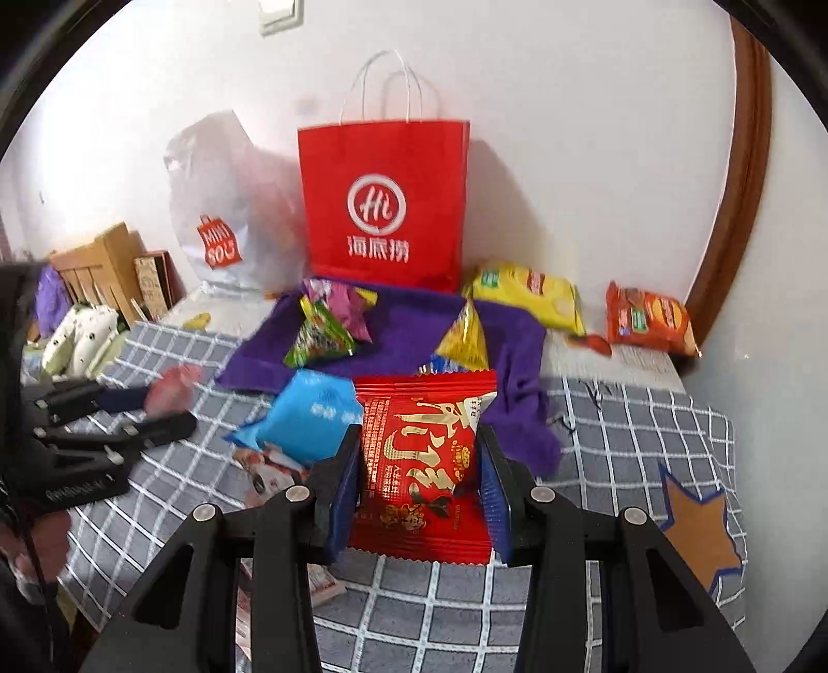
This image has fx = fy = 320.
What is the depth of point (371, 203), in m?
0.390
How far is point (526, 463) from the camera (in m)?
0.276
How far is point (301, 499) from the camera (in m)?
0.072
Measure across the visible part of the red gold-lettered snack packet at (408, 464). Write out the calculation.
True size ≈ 3.7 cm
Edges: (364, 463), (479, 466)
Apparent size = √((479 - 364)² + (466 - 463)²) = 115 px
